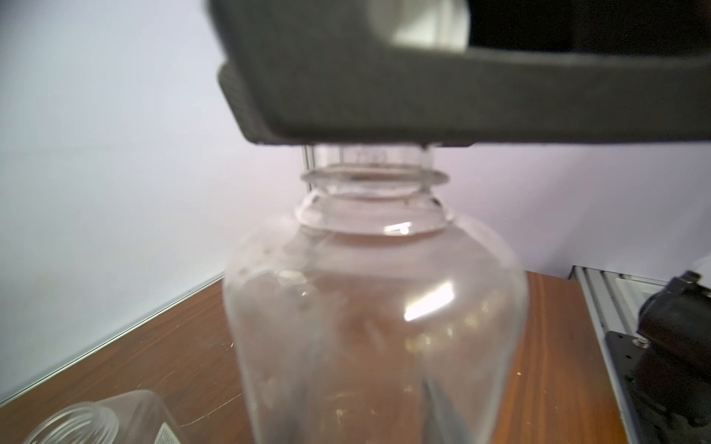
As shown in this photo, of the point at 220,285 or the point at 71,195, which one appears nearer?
the point at 71,195

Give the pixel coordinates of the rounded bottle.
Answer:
(377,307)

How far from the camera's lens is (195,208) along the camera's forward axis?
52.2cm

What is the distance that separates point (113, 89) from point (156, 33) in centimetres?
11.5

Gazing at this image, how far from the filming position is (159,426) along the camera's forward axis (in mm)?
196

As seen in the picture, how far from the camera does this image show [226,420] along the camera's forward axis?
0.31 metres

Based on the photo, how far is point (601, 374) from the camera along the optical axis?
1.080 ft

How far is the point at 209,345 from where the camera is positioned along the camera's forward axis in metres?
0.41

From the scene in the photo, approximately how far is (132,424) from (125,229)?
38.9 centimetres

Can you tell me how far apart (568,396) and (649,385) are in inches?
3.35

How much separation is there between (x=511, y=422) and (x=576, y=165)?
43.4cm

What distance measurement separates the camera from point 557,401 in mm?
304

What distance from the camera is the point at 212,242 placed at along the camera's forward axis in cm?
56.9

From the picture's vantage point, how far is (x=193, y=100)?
47.7 cm

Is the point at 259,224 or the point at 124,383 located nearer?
the point at 124,383

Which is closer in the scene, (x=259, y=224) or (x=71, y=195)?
(x=71, y=195)

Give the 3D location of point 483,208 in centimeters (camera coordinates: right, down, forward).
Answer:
(28.8, -7.0, 56.5)

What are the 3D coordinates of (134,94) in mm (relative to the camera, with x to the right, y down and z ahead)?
(-363, -226, 408)
